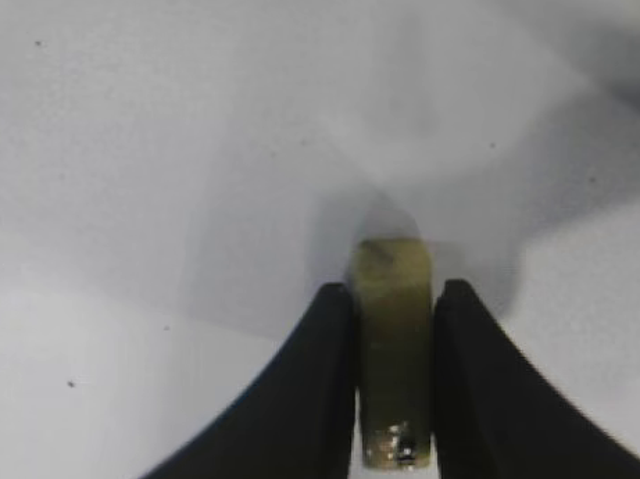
Q1. Compute the real length of the small yellow eraser located at [393, 339]. Use cm. No need to be exact. Just the number.
A1. 4

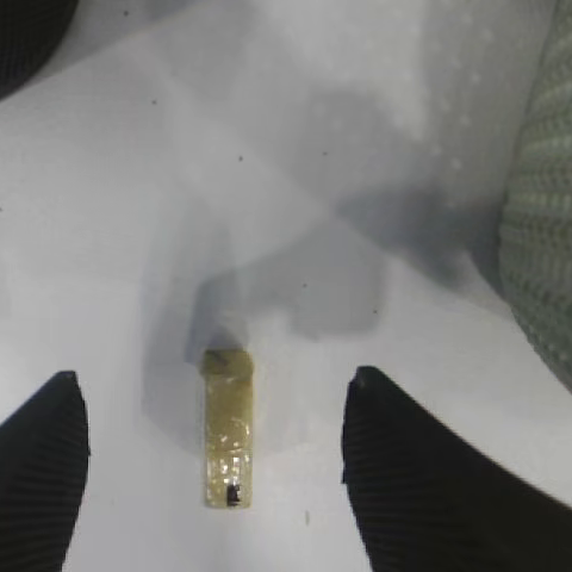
Q2. Compute the real length of the eraser located at [229, 429]. Use cm. No need to be exact. Just the number.
A2. 4

